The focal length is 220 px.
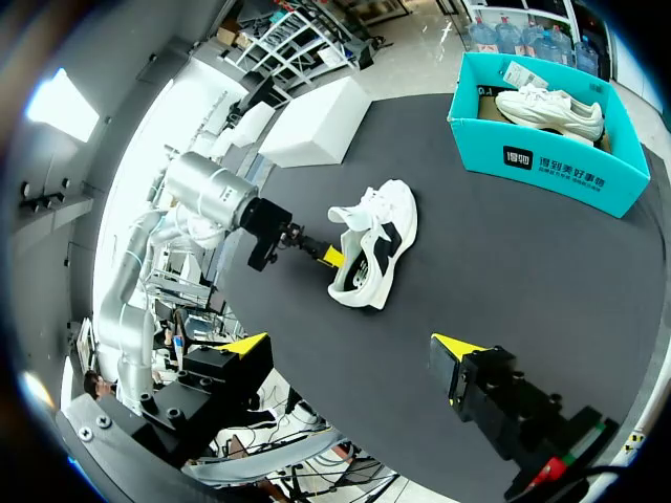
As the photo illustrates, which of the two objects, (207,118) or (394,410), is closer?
(394,410)

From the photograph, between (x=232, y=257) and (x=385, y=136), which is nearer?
(x=385, y=136)

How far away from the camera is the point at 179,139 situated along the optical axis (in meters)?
2.492

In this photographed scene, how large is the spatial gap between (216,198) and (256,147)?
1241mm

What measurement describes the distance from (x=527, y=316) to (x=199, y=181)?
2.022ft

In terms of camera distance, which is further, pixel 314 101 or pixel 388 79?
pixel 388 79

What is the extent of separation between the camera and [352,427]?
0.406 metres

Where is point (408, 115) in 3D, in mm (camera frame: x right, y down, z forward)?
(173, -431, 551)

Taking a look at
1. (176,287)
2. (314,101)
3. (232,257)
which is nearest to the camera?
(314,101)

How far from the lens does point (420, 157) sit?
0.491 metres

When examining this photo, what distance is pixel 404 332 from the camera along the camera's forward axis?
1.353ft

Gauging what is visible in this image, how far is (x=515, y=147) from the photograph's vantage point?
26.1 cm

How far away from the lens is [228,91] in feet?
8.923

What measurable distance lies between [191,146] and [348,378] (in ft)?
13.679

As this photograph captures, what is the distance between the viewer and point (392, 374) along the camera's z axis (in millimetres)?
399

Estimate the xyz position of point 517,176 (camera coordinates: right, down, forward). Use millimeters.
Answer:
(332, -163, 326)

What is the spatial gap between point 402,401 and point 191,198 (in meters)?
0.559

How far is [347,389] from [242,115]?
370.5 centimetres

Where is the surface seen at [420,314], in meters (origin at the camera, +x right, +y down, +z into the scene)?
(0.135, 0.111, 0.403)

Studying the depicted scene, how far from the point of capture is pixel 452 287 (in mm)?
380

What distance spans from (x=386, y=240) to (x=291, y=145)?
0.465 metres

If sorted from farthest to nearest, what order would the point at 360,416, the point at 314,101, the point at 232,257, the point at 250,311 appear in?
the point at 232,257 > the point at 250,311 > the point at 314,101 > the point at 360,416

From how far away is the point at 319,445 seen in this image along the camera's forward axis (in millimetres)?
723
